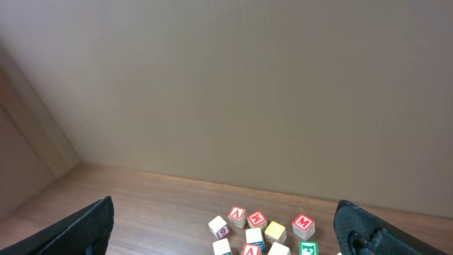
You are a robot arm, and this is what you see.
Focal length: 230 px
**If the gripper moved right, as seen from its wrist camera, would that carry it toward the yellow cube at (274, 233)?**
yes

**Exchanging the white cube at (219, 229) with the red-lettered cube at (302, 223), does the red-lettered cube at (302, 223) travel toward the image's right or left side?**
left

